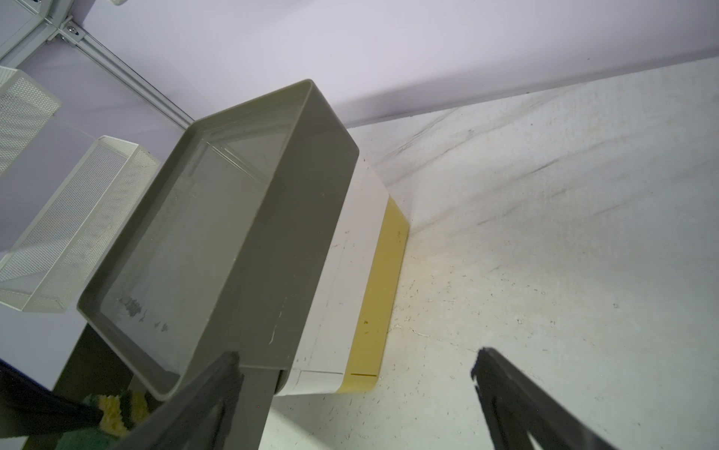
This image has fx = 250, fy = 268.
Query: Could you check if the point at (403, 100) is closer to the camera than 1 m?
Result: Yes
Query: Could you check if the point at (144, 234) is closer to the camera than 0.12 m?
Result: No
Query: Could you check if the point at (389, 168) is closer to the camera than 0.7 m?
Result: Yes
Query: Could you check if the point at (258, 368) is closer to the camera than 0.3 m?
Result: Yes
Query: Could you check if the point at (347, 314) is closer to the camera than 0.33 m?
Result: Yes
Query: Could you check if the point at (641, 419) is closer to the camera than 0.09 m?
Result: No
